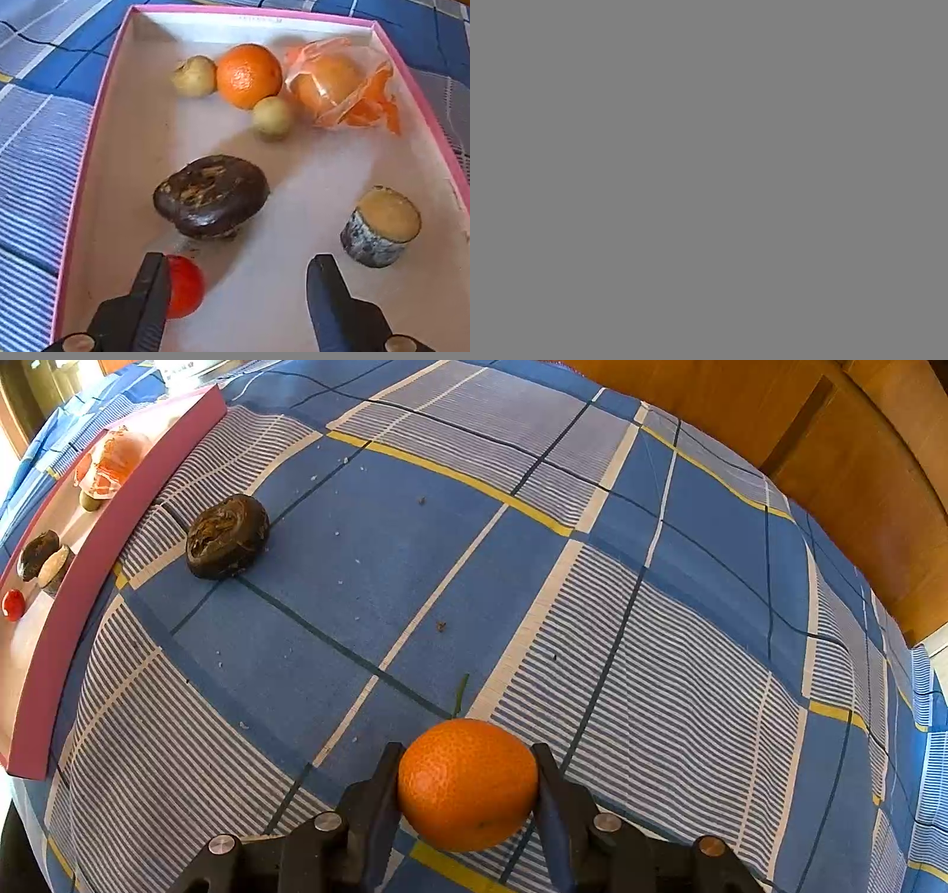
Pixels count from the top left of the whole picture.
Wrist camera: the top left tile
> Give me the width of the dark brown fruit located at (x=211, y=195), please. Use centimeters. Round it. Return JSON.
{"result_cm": 4}
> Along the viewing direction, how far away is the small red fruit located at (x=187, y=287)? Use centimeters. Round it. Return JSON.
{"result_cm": 16}
